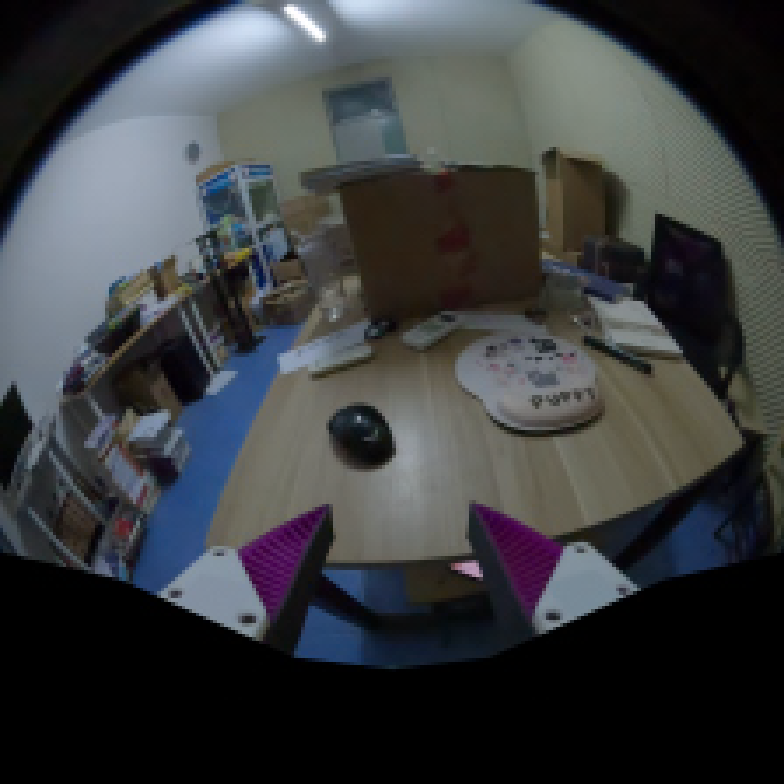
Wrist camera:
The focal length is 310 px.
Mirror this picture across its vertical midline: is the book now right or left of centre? Left
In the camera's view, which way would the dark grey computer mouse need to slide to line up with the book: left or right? Right
